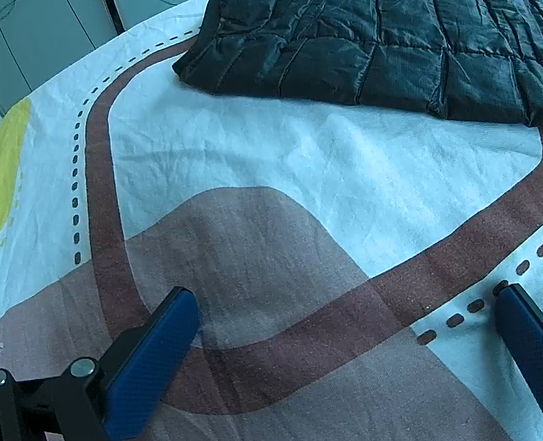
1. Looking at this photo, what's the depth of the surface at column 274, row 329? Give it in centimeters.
Looks like 10.5 cm.
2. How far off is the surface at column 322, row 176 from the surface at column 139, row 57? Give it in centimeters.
Estimated: 19.3 cm.
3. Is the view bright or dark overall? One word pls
Bright
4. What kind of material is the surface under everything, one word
Fabric
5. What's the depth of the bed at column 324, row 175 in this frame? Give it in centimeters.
Approximately 13.5 cm.
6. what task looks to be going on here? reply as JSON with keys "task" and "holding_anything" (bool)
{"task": "handling or folding a dark quilted garment", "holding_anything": false}
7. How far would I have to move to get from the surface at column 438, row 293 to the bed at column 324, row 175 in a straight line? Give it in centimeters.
About 6.1 cm.
